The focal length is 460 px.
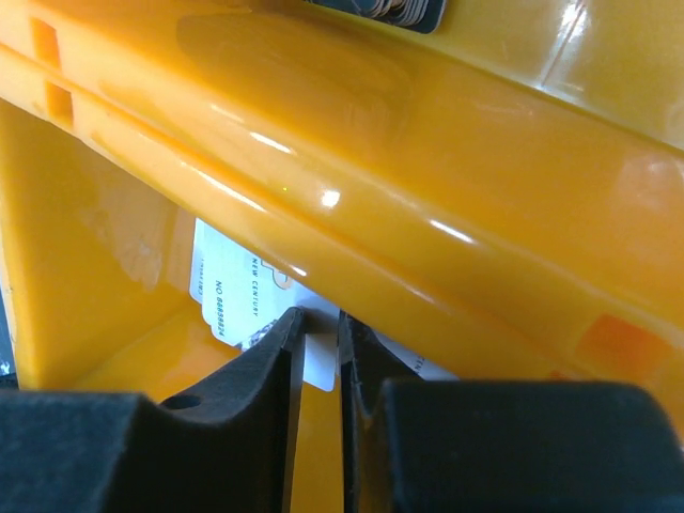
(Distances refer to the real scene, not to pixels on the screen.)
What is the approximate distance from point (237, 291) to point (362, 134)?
0.10 meters

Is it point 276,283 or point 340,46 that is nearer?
point 340,46

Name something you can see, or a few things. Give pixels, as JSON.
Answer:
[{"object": "orange tray", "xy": [490, 182]}]

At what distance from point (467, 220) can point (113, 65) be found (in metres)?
0.06

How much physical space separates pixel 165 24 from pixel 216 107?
1.16 inches

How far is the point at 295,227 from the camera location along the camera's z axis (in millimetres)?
76

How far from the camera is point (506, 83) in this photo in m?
0.11

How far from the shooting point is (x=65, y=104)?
0.286ft

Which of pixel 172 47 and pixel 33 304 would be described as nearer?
pixel 172 47

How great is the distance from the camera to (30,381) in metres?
0.14

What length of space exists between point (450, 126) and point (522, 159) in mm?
14

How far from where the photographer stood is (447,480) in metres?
0.03

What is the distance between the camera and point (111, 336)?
0.16m

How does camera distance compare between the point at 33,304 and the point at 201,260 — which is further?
the point at 201,260

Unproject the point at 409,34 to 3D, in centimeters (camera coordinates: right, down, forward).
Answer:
(1.7, -5.6, 11.6)

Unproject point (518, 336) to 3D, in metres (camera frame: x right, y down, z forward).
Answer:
(0.026, 0.012, 0.068)

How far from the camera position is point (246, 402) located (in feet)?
0.23

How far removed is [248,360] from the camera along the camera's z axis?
0.313 ft
